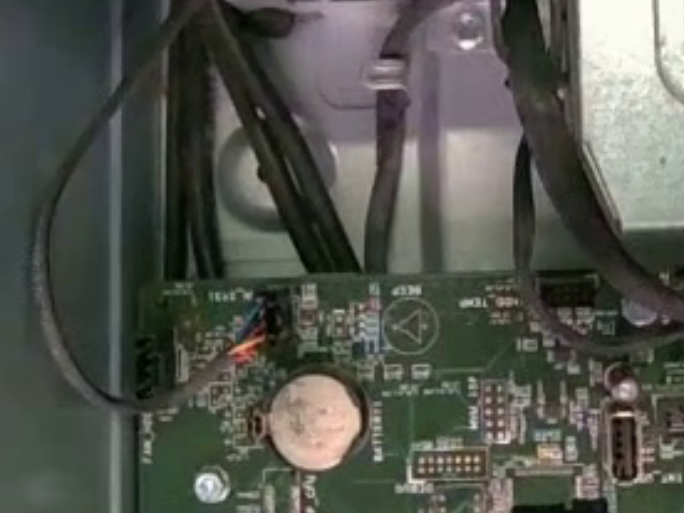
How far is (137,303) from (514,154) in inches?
3.57

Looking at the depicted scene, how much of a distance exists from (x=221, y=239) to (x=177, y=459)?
0.051m

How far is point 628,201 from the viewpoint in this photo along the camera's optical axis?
0.431 feet

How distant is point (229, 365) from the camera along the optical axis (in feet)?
0.682

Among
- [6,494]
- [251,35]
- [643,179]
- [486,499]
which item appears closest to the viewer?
[643,179]

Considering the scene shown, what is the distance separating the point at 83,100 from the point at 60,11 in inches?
0.74

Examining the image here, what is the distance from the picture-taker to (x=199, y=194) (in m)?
0.241

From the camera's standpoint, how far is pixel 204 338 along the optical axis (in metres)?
0.228

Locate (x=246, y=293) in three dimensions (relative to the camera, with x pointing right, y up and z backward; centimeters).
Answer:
(-2.0, -0.8, -22.6)

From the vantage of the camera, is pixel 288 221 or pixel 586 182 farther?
pixel 288 221

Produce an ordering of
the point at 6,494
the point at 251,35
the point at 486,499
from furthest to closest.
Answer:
1. the point at 251,35
2. the point at 486,499
3. the point at 6,494

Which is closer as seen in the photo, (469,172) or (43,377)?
(43,377)

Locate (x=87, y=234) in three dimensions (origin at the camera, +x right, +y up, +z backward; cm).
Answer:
(-5.0, 0.5, -21.1)

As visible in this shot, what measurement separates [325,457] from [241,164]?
7.1cm

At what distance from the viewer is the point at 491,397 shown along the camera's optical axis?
0.217m

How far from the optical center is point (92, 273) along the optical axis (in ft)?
0.701

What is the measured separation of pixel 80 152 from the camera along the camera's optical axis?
0.197 m

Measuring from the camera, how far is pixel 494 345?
0.216 metres

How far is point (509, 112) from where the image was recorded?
227 millimetres

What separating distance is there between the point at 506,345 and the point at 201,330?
67mm

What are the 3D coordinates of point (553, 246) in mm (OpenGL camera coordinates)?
(49, 2, -224)

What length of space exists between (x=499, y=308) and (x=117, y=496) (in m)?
0.090
